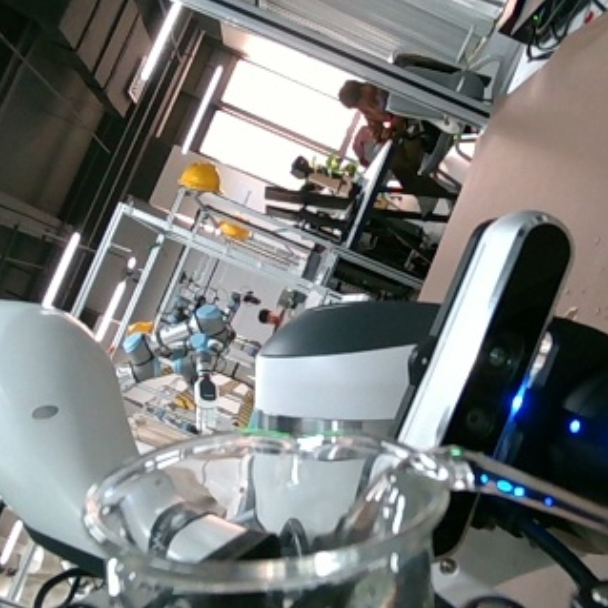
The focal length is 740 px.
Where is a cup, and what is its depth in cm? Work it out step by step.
Location: (273, 605)
Opposite edges: (108, 582), (430, 578)
Apparent size = √((430 − 108)² + (582 − 578)²) = 322 px
Physical size ≈ 4.8 cm
Distance = focal length × physical size ÷ apparent size = 740 × 4.8 ÷ 322 = 11.0 cm
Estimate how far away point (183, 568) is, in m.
0.10
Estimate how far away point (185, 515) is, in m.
0.13
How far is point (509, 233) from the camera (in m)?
0.22
